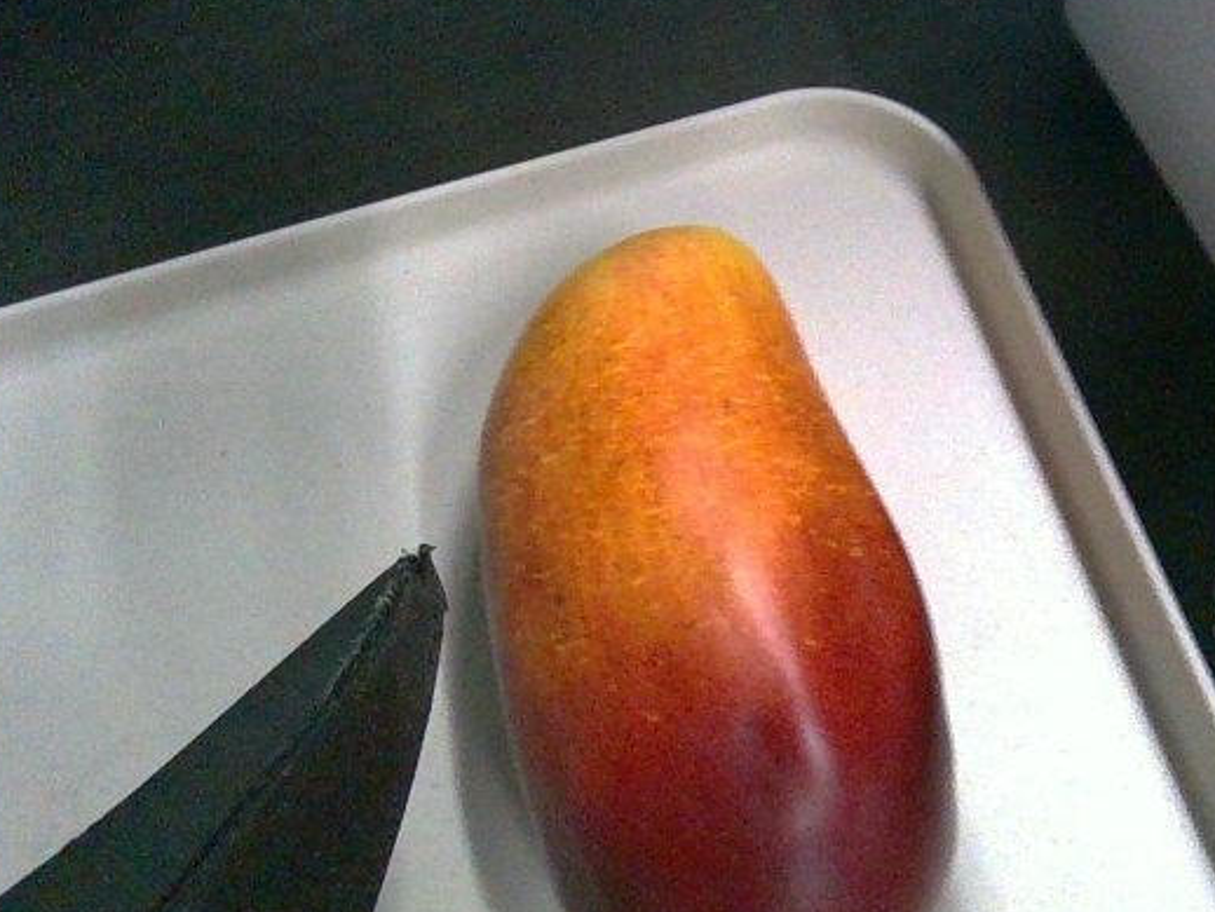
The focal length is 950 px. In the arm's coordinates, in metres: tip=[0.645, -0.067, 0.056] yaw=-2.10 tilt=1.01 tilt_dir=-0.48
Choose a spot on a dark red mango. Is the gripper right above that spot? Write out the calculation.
Dark red mango: pixel (709, 591)
Spot straight below the gripper: (824, 623)
Error right in the picture ≈ -0.013 m
Error up in the picture ≈ 0.004 m
Picture right, in the arm's axes = (cos(yaw), sin(yaw)) = (cos(-2.10), sin(-2.10)) = (-0.505, -0.863)
Picture up, in the arm's axes = (-sin(yaw), cos(yaw)) = (0.863, -0.505)
Move = error right × picture right + error up × picture up = -0.013 × (-0.505, -0.863) + 0.004 × (0.863, -0.505) = (0.010, 0.009) m
Goal = tip + move = (0.645, -0.067) + (0.010, 0.009) = (0.655, -0.058) m
Distance to move = √(0.010² + 0.009²) = 0.013 m
Lined up (within 0.02 m)? 0.013 < 0.02, so yes
